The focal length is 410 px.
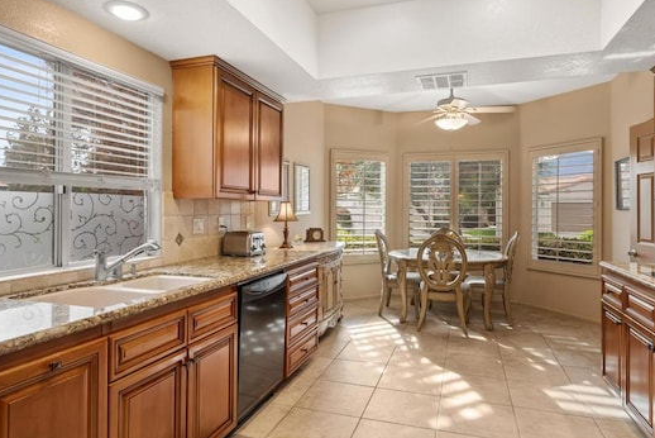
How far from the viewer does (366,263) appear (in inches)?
224

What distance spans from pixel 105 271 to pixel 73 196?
0.45m

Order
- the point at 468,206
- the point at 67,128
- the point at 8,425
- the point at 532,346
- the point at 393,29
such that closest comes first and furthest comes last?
the point at 8,425 < the point at 67,128 < the point at 393,29 < the point at 532,346 < the point at 468,206

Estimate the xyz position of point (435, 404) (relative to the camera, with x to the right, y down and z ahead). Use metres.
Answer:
(0.72, 1.23, 2.74)

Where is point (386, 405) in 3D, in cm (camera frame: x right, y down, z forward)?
(39, 123, 273)

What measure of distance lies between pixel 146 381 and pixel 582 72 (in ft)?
11.3

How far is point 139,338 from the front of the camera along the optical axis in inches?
65.2

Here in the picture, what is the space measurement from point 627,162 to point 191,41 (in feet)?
13.9

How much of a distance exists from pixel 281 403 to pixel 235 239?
122 centimetres

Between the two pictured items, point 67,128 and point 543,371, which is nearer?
point 67,128

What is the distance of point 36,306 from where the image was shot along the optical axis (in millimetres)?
1594

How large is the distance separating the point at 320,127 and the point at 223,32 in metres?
3.03

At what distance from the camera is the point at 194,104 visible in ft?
9.18

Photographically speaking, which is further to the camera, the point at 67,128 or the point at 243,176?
the point at 243,176

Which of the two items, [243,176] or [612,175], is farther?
[612,175]

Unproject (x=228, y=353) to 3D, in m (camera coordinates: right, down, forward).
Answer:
(-0.54, 0.73, 2.24)

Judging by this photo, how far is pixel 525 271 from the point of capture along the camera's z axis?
5.40 m

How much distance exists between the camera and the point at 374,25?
3.03m

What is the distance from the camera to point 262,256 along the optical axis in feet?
10.8

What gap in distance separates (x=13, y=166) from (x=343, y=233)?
4.10 meters

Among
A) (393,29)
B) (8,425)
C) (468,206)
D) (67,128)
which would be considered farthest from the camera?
(468,206)

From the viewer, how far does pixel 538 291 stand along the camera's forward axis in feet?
17.2

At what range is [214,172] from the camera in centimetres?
276
